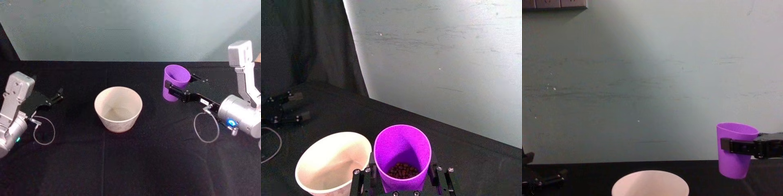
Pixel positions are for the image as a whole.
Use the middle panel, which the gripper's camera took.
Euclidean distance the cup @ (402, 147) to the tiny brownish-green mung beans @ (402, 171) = 1.0 inches.
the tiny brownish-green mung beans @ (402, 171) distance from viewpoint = 6.7 inches.
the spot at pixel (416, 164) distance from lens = 6.7 inches.
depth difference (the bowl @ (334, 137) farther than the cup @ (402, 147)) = 6.7 inches.
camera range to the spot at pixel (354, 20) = 35.1 inches.
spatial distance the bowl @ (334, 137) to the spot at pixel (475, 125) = 25.1 inches.
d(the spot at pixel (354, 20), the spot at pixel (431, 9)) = 18.2 inches.
